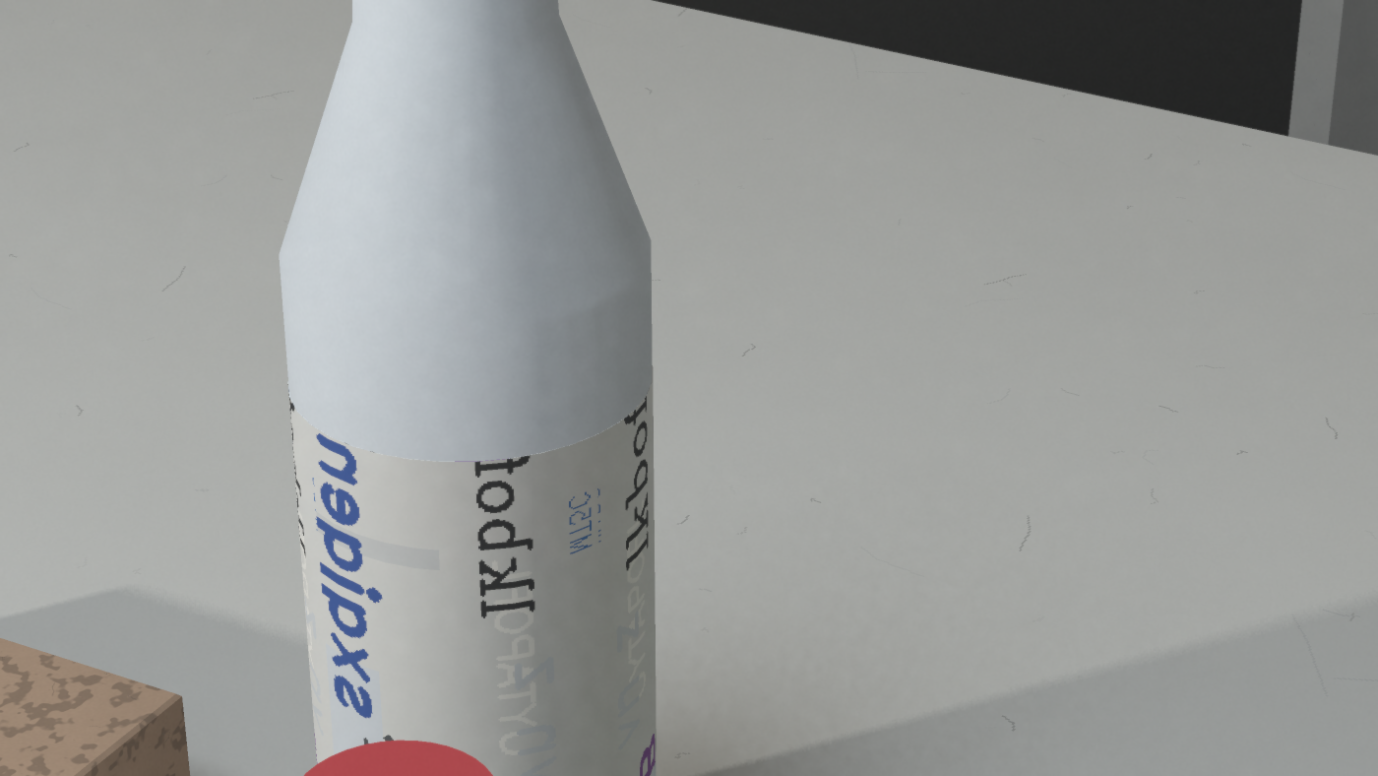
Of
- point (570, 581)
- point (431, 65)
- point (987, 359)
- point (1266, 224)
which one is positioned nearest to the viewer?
point (431, 65)

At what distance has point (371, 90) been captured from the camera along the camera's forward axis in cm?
43.0

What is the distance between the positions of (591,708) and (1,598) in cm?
20.6

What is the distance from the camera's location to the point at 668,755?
0.570 meters

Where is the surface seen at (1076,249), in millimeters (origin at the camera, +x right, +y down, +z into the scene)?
(108, -39, 789)

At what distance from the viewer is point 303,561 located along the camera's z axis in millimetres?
473

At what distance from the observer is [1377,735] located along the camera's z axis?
576mm

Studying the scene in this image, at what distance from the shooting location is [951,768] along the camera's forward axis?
566 mm

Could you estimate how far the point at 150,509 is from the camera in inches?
25.99

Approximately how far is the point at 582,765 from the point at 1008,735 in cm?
13.2

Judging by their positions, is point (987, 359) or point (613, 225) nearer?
point (613, 225)

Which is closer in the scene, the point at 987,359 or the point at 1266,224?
the point at 987,359

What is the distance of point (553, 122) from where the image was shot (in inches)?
17.05

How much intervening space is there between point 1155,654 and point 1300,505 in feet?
0.253

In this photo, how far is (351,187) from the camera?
43.3cm

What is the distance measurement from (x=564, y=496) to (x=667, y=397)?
0.262m

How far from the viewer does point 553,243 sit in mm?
433

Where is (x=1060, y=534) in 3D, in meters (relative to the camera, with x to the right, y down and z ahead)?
(0.085, 0.034, 0.649)

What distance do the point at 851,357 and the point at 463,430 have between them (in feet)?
0.988

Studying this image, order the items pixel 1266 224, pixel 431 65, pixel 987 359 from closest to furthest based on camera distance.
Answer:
pixel 431 65, pixel 987 359, pixel 1266 224

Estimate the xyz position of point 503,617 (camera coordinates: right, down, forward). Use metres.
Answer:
(-0.030, 0.037, 0.455)

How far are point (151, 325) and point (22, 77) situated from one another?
0.196 metres
